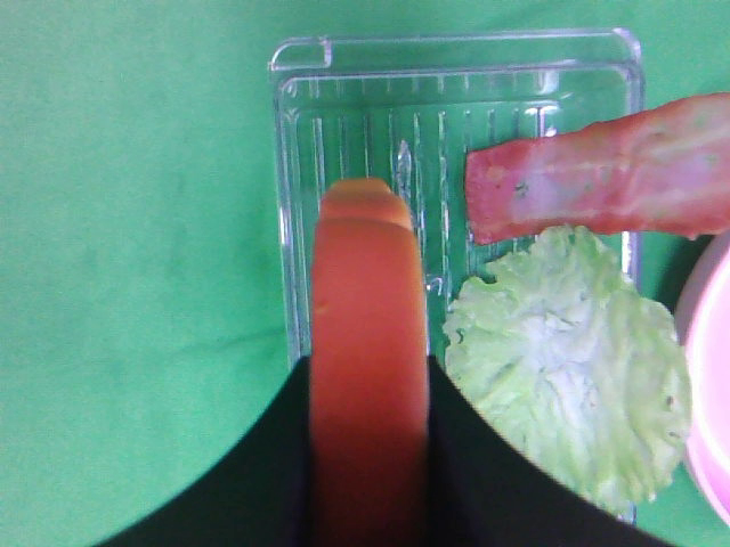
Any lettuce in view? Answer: Yes
